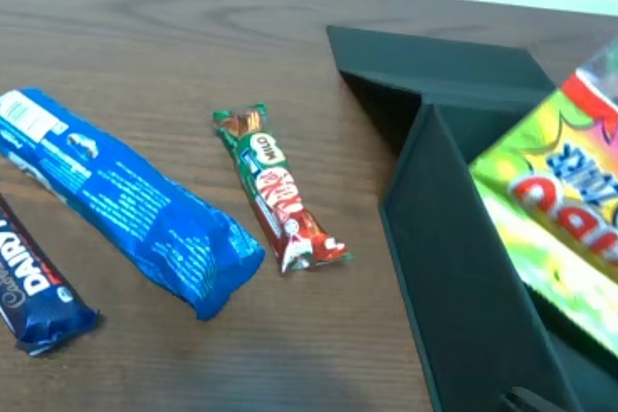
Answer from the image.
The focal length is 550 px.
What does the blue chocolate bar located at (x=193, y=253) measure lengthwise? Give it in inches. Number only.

6.6

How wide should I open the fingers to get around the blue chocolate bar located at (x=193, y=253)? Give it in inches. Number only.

1.6

